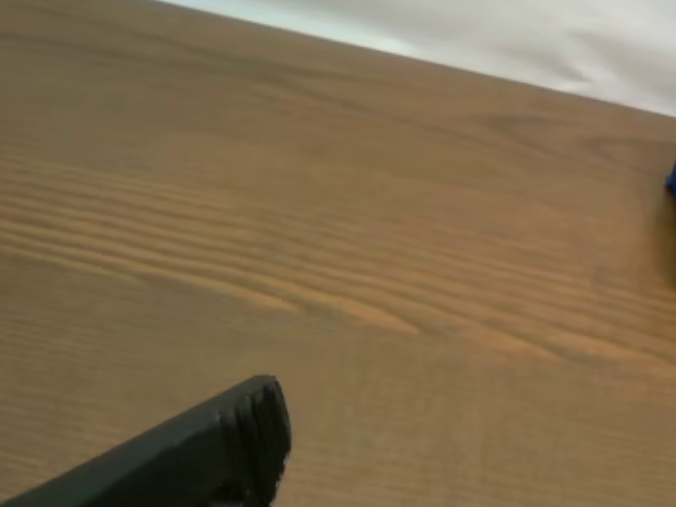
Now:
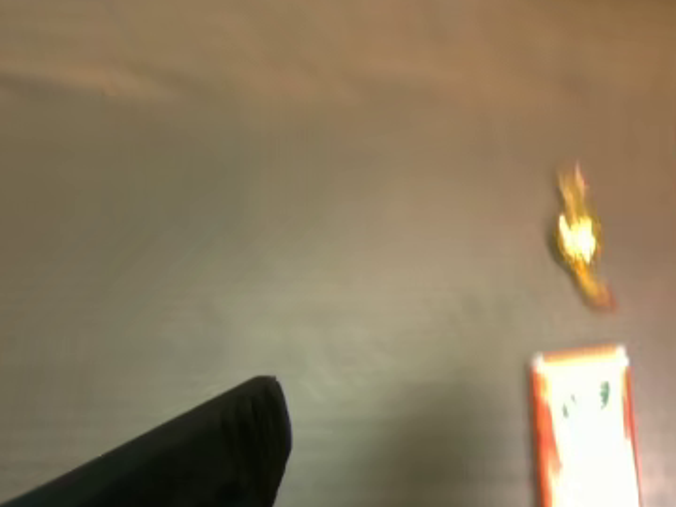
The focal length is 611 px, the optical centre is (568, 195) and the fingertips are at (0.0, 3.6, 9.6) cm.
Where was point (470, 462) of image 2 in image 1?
out of view
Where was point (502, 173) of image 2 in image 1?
[670, 437]
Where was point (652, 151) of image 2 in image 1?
out of view
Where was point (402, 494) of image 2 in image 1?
out of view
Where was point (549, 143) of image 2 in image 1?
out of view
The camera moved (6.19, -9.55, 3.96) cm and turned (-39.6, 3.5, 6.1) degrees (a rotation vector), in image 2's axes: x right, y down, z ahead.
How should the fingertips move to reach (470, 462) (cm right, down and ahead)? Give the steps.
Match in image 1: out of view, so can't triangulate
Depth ≈ 22.8 cm
Right of the camera = (x − centre x) × depth / focal length = (470 − 568) × 22.8 / 611 = -3.7 cm
Down from the camera = (y − centre y) × depth / focal length = (462 − 195) × 22.8 / 611 = 10.0 cm
From the fingertips = (right, down, depth) − fingertips = (-3.7, 10.0, 22.8) − (0.0, 3.6, 9.6) = (-3.7, 6.4, 13.2) cm
Would the fingertips close on that exact spot? no
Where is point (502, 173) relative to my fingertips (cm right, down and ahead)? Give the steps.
Match in image 1: (670, 437)
Lens distortion: small
Without the rotation = (670, 437) rotated by (39.6, -3.5, -6.1) degrees = (631, -13)
Disparity in y = -13 − 173 = -186 px
Pixels from centre = -13 − 195 = -208 px
Depth = (focal length × move down − pixels from centre × move ahead) / disparity = (611 × (-9.55) − (-208) × 3.96) / (-186) = (-5835.05 − (-823.68)) / (-186) = -5011.37 / (-186) = 26.9 cm
Right of the camera = (x − centre x) × depth / focal length = (502 − 568) × 26.9 / 611 = -2.9 cm
Down from the camera = (y − centre y) × depth / focal length = (173 − 195) × 26.9 / 611 = -1.0 cm
From the fingertips = (right, down, depth) − fingertips = (-2.9, -1.0, 26.9) − (0.0, 3.6, 9.6) = (-2.9, -4.6, 17.3) cm
Would the fingertips close on that exact spot? no
